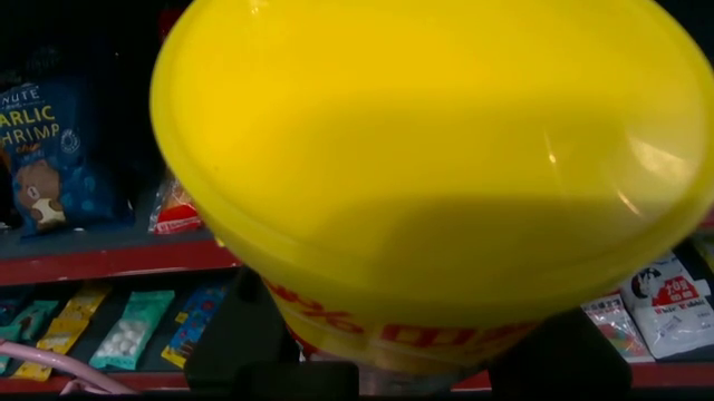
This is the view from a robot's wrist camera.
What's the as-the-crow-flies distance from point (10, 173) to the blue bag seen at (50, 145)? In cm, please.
7.4

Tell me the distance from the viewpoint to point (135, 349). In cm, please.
79.1

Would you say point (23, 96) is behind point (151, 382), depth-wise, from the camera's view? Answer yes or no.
No

